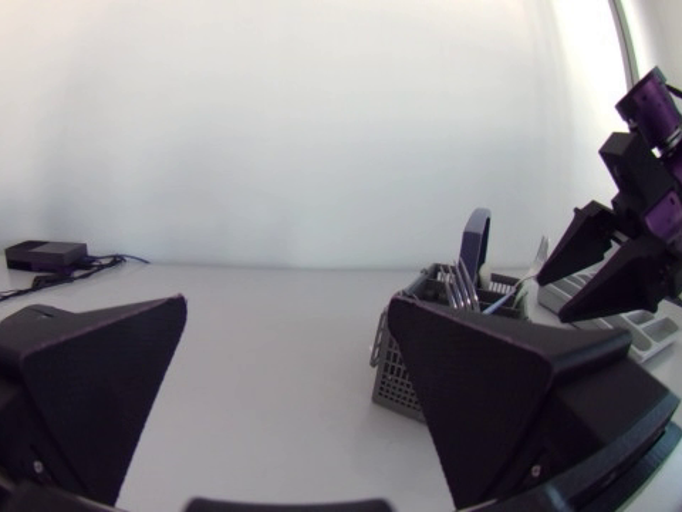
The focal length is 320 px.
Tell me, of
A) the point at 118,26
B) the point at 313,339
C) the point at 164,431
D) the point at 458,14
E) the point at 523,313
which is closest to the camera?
the point at 164,431

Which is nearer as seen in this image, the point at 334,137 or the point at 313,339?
the point at 313,339

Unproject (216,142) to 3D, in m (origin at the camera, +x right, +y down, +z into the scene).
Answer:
(-0.294, -0.272, 0.700)

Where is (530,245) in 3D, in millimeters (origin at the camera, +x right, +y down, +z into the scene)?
(632, -23, 936)

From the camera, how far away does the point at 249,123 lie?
702 millimetres

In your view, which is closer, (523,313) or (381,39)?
(523,313)

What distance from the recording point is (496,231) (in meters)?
0.896

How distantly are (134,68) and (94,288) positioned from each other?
0.566 m

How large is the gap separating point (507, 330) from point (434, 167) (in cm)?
81.6

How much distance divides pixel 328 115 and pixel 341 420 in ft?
2.173

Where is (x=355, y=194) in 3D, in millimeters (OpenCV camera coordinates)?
(39, -153, 793)

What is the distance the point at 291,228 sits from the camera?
78.7cm

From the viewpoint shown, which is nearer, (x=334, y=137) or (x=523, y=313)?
(x=523, y=313)

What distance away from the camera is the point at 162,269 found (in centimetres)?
69.8

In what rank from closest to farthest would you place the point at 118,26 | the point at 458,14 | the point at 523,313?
the point at 523,313 → the point at 118,26 → the point at 458,14

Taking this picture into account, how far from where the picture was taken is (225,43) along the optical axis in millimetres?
634

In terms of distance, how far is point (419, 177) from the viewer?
0.811 meters

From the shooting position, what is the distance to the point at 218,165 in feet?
2.344

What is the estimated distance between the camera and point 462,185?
839 millimetres

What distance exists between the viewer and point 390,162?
2.583ft

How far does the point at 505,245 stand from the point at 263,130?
77.4cm

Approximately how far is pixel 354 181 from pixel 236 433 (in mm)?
639

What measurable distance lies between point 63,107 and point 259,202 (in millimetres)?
654
